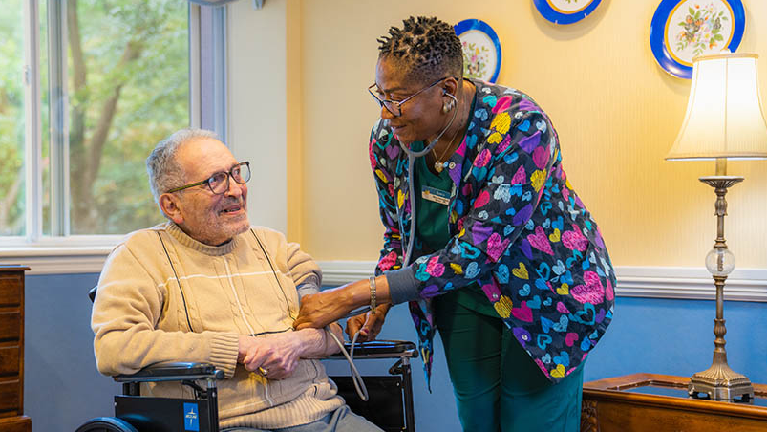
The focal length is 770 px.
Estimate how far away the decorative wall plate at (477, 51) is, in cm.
283.0
